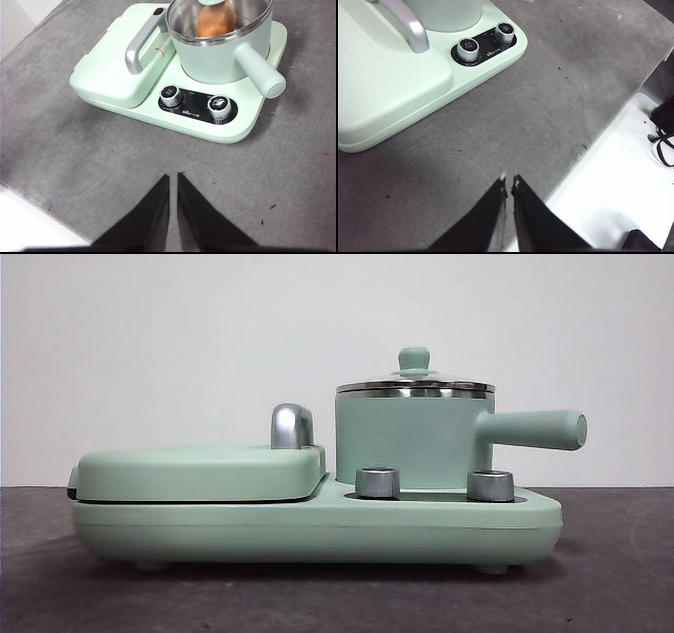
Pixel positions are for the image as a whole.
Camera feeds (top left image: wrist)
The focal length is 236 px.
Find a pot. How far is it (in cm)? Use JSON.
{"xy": [221, 57], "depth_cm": 33.7}
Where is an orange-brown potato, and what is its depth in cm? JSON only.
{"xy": [215, 20], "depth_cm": 35.3}
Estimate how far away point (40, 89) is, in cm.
62.1
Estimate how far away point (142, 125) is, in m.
0.459
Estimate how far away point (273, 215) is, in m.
0.311
